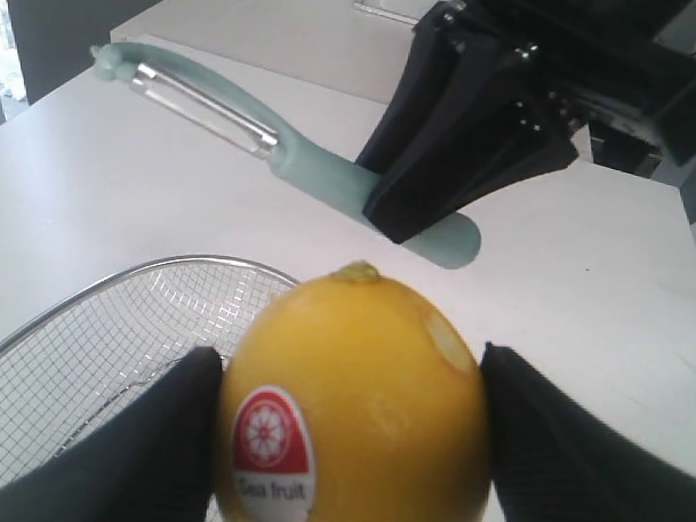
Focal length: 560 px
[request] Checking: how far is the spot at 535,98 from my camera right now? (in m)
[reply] 0.161 metres.
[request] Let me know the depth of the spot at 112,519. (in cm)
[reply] 6.5 centimetres.
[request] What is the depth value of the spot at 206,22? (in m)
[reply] 0.907 metres.
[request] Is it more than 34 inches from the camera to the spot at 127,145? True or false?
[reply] False.
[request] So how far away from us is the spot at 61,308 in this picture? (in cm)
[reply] 35.1 centimetres.
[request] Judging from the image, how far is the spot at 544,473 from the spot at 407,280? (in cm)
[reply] 44.4 centimetres.
